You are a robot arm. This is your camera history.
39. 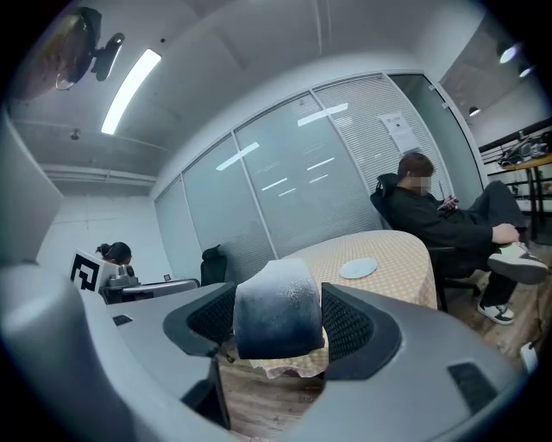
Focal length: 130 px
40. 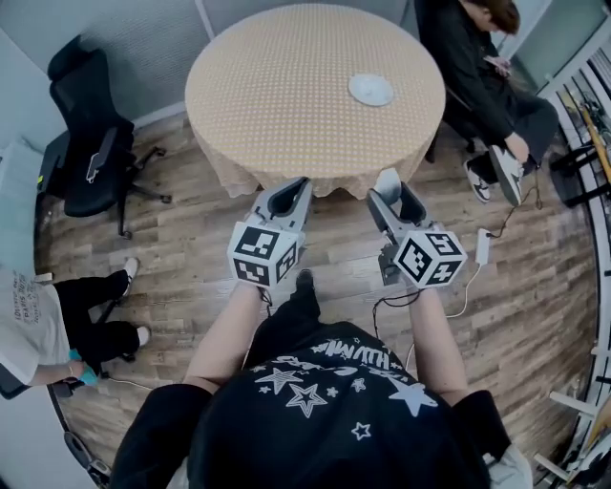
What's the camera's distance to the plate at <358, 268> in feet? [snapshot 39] 1.4
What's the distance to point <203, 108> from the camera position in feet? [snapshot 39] 5.1
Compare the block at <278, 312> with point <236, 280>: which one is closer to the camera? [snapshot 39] block at <278, 312>
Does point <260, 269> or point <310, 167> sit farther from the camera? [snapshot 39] point <260, 269>
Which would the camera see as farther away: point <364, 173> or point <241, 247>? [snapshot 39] point <241, 247>
